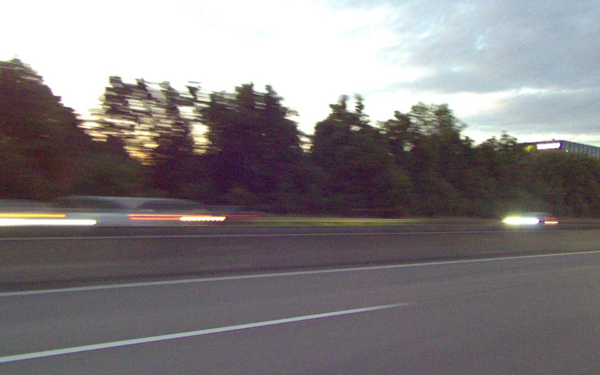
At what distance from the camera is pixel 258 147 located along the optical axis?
1686 inches

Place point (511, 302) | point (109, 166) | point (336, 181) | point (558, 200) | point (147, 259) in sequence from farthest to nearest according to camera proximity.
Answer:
point (558, 200), point (336, 181), point (109, 166), point (147, 259), point (511, 302)

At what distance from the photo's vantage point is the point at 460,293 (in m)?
7.78

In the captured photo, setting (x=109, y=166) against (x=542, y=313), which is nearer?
(x=542, y=313)

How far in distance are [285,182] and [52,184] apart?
21.2 m

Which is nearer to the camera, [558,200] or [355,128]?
[355,128]

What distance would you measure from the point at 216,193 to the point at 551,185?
61.8 meters

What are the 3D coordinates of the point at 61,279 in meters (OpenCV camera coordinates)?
(-4.50, 1.66, 7.51)

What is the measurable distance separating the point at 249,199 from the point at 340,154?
40.4 feet

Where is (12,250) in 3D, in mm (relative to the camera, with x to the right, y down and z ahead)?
(-5268, 1100, 7263)

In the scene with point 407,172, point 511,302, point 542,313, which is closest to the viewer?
point 542,313

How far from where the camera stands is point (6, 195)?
29177 mm

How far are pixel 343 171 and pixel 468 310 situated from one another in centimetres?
4175

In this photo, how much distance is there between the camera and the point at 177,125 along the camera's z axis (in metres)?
38.2

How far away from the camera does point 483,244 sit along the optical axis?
601 inches

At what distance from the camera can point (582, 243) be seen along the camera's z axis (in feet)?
63.5

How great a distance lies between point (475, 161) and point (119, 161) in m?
49.6

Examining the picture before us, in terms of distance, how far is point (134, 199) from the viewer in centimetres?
3162

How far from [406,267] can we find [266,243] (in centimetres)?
387

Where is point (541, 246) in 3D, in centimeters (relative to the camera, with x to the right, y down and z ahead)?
(977, 231, 1740)

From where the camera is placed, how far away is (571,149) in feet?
261

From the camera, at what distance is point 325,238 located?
11.3 meters

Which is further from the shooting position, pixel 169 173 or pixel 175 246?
pixel 169 173
